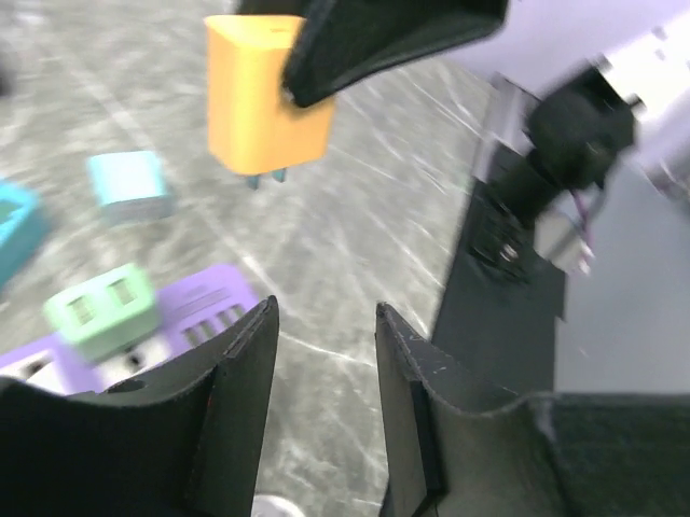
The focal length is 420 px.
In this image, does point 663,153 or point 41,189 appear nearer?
point 41,189

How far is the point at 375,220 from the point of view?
0.386 m

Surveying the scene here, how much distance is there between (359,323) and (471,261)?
0.142 metres

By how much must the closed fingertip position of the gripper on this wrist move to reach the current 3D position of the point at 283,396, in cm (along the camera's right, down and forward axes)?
(-3.3, 7.0, 12.3)

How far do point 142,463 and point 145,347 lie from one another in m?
0.192

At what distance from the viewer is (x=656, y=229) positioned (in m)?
0.566

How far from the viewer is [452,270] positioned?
0.385 meters

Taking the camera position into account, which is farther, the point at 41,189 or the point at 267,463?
the point at 41,189

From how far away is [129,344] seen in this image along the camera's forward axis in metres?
0.220

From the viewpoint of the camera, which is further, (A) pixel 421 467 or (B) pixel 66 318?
(B) pixel 66 318

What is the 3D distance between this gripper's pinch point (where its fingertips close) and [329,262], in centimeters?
19.4

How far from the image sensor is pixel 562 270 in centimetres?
44.0

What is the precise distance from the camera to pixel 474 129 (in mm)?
537

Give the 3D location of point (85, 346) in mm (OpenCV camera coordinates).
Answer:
(-115, 38, 186)

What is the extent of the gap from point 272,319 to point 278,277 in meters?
0.186

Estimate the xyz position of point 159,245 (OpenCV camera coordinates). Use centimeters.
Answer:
(-13.0, -1.1, 29.7)

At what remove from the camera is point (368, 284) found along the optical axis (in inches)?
13.57

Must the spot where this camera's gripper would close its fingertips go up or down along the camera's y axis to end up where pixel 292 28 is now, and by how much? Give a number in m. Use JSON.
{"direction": "up", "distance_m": 0.089}

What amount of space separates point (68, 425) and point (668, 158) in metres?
0.799

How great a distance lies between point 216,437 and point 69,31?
1.449ft

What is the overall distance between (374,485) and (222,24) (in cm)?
25.9

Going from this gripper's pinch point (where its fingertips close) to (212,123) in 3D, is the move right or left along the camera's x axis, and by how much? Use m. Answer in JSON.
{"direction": "left", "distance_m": 0.036}

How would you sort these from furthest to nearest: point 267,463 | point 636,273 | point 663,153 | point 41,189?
point 663,153
point 636,273
point 41,189
point 267,463

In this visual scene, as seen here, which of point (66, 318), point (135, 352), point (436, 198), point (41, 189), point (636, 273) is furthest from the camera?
point (636, 273)

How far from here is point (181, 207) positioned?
0.320 metres

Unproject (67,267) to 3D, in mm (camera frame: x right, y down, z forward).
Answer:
(-176, 4, 266)

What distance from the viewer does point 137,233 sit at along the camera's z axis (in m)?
0.296
